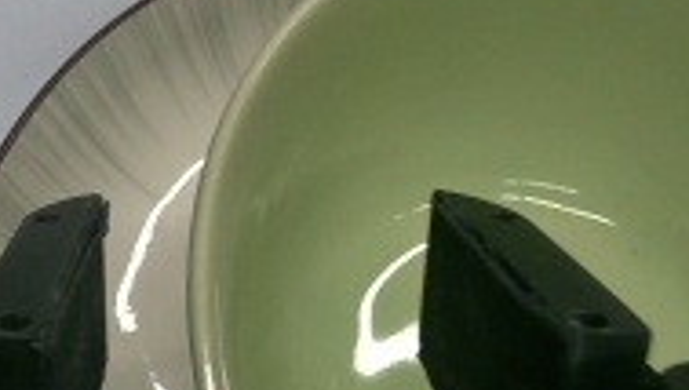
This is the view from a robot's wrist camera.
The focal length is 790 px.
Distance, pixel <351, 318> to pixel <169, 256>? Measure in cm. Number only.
3.7
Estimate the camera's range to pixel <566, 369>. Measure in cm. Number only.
7.2
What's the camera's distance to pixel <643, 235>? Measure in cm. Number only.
16.1
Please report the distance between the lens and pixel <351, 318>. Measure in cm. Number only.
15.3
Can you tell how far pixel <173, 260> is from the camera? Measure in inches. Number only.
6.0
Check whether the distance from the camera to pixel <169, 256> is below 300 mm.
yes
